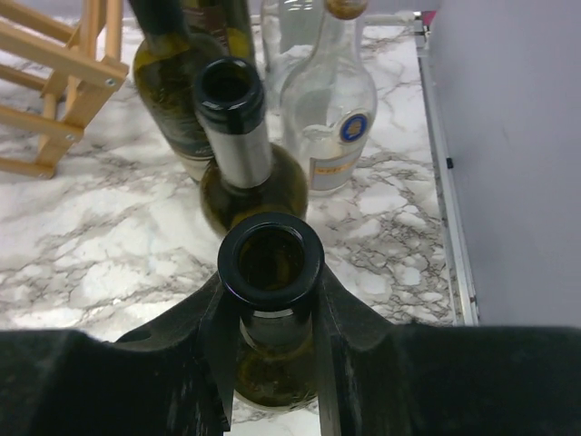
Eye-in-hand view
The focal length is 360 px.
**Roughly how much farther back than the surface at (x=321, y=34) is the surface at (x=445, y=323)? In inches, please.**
About 5.6in.

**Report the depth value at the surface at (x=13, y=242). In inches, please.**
About 16.3in.

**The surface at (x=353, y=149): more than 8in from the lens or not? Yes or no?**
Yes.

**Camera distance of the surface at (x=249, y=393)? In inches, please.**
About 6.3in.

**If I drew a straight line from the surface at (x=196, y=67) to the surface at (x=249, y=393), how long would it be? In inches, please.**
About 8.1in.

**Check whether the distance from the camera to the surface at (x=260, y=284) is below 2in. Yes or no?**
No.

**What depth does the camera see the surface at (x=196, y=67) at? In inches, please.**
About 9.5in.

